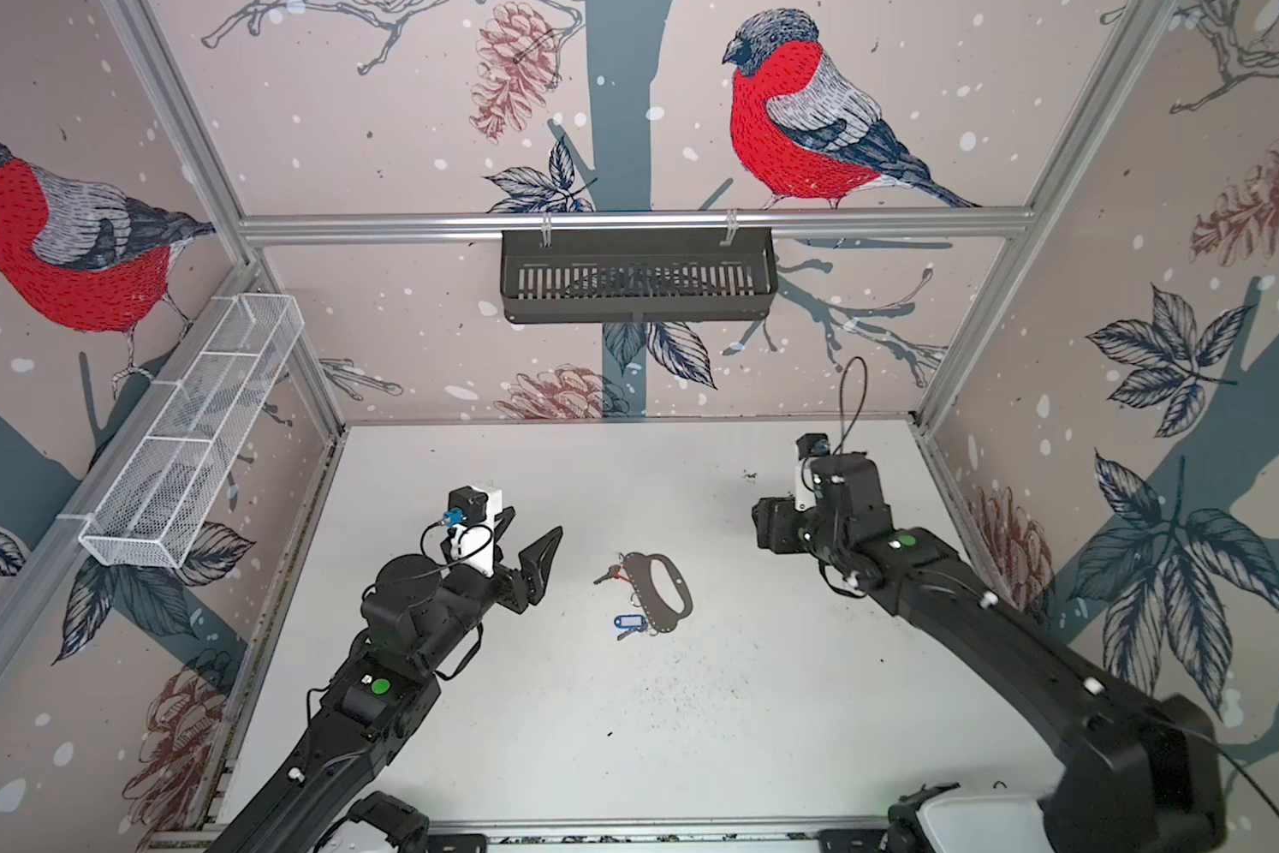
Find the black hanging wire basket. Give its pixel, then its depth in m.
(595, 276), 1.107 m
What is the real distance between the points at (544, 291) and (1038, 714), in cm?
79.7
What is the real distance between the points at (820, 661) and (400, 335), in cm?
90.2
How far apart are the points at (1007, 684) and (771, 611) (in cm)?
42.5
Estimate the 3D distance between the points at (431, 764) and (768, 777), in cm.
44.8
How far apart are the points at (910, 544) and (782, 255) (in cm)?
60.5
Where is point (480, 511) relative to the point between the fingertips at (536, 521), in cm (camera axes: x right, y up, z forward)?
-4.2, 1.8, -12.1
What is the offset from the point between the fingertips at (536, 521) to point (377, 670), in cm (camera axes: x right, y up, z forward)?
-13.0, -12.6, -15.5
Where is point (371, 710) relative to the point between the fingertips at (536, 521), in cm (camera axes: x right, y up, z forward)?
-12.5, -15.0, -18.8
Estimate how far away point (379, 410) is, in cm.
128.7
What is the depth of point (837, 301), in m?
1.10
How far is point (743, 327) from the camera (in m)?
1.15
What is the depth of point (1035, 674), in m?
0.47
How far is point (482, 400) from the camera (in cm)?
127.2
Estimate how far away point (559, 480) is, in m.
1.16
